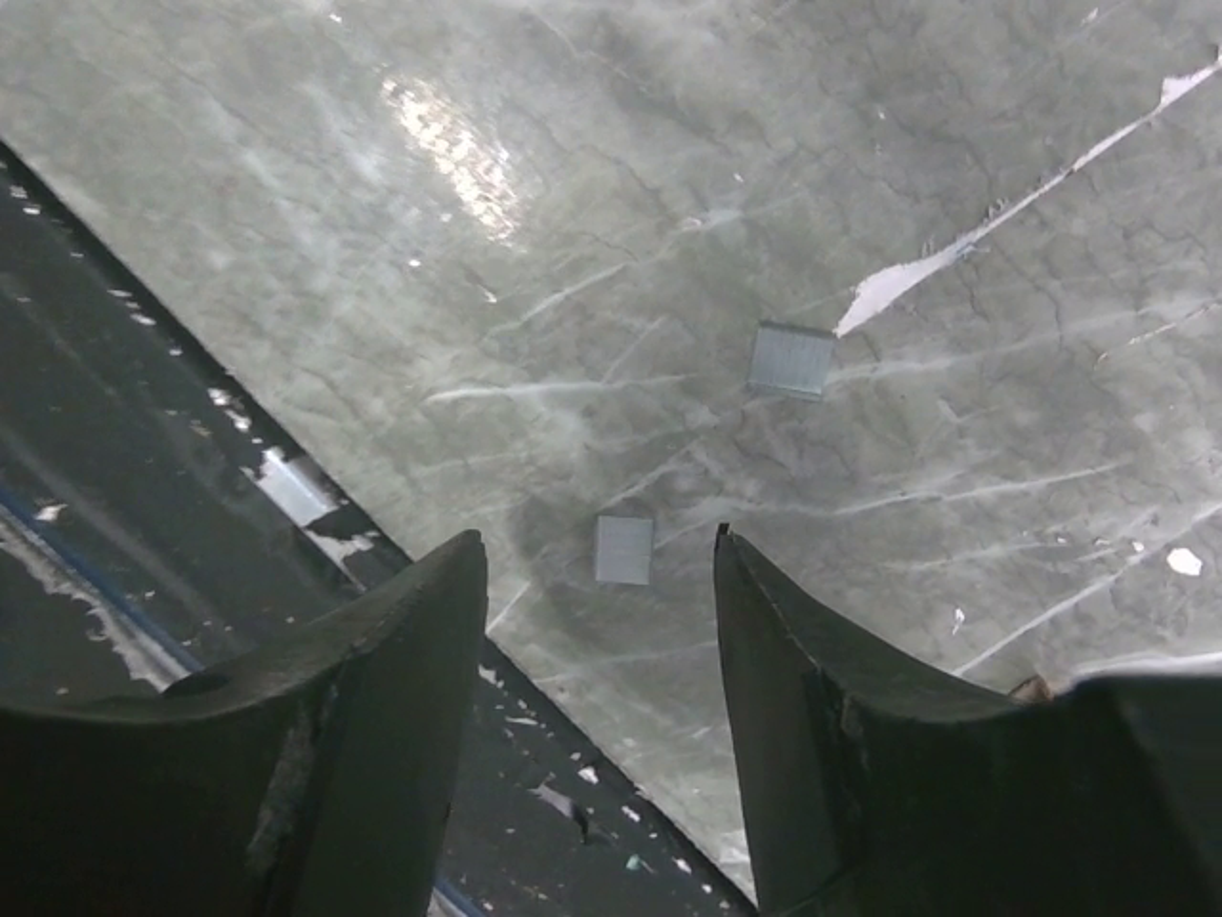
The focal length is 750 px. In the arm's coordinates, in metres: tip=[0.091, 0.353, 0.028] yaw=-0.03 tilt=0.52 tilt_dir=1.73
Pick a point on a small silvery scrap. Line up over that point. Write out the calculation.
Small silvery scrap: pixel (791, 358)
Where the gripper would land: (608, 516)
Gap right in the image ≈ 0.036 m
Gap up in the image ≈ 0.036 m
Image right, in the arm's axes = (cos(yaw), sin(yaw)) = (cos(-0.03), sin(-0.03)) = (1.000, -0.030)
Image up, in the arm's axes = (-sin(yaw), cos(yaw)) = (0.030, 1.000)
Move = gap right · image right + gap up · image up = 0.036 · (1.000, -0.030) + 0.036 · (0.030, 1.000) = (0.037, 0.035) m
Goal = tip + move = (0.091, 0.353) + (0.037, 0.035) = (0.128, 0.388) m
Length of the move = √(0.037² + 0.035²) = 0.051 m
Lined up to begin with (within 0.02 m)? 0.051 ≥ 0.02, so no
